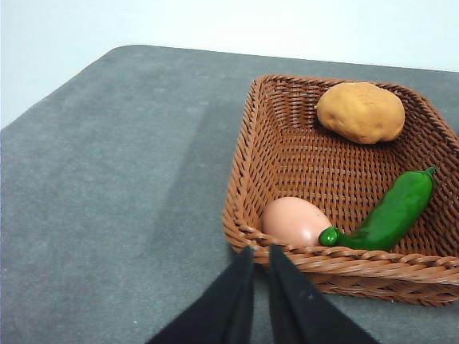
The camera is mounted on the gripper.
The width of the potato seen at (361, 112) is 64 mm.
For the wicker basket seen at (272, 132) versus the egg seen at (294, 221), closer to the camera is the egg.
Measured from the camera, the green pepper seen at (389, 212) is 273 mm away.
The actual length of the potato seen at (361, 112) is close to 92 mm.
